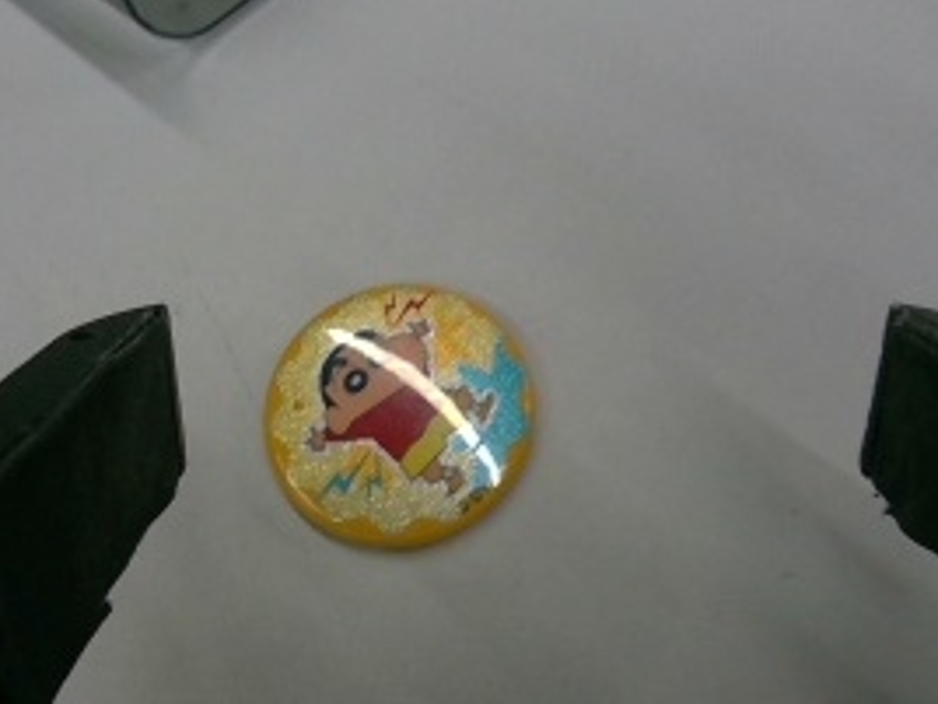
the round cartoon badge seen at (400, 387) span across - 4.2cm
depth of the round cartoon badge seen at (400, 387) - 12.2cm
